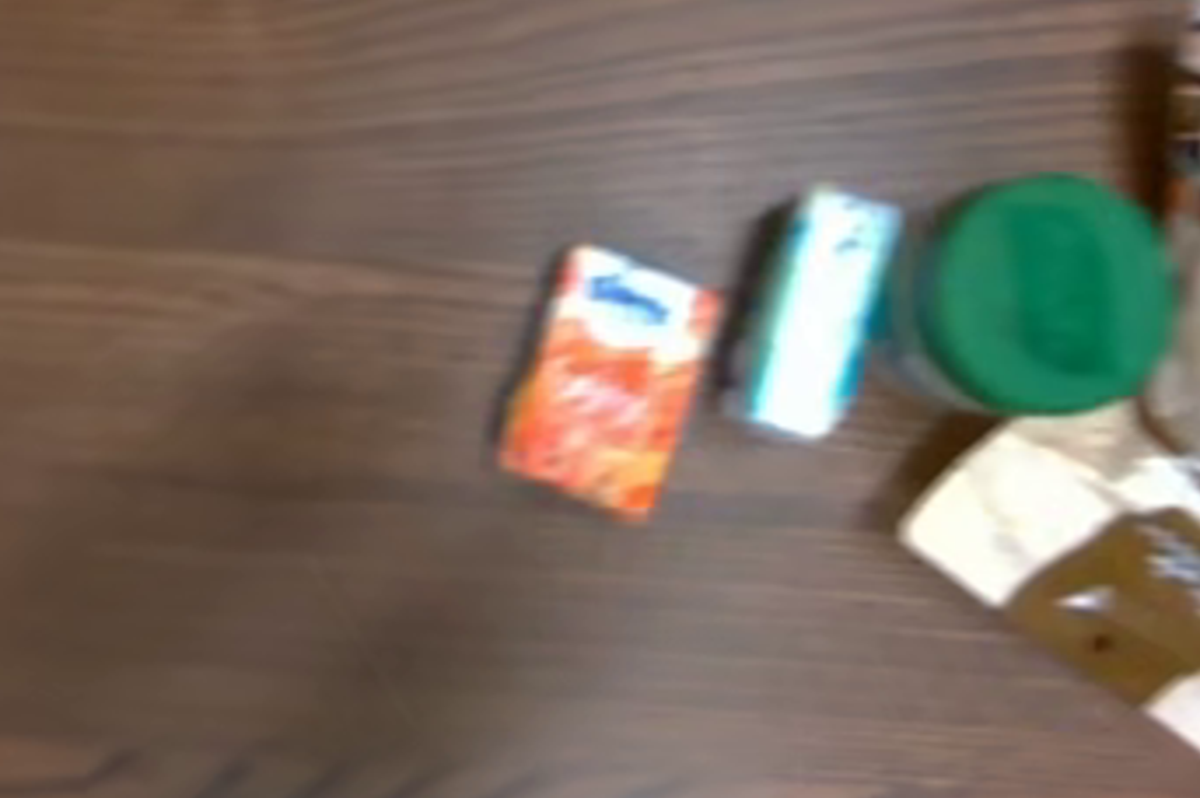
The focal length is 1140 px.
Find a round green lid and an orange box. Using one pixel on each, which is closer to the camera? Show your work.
Round green lid: pixel (1044, 274), depth ~ 30.2 cm
Orange box: pixel (600, 404), depth ~ 35.2 cm
Compare the depths: 30.2 < 35.2
Closer: round green lid
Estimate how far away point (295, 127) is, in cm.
38.7
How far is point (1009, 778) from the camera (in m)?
0.370
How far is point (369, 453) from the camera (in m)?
0.377
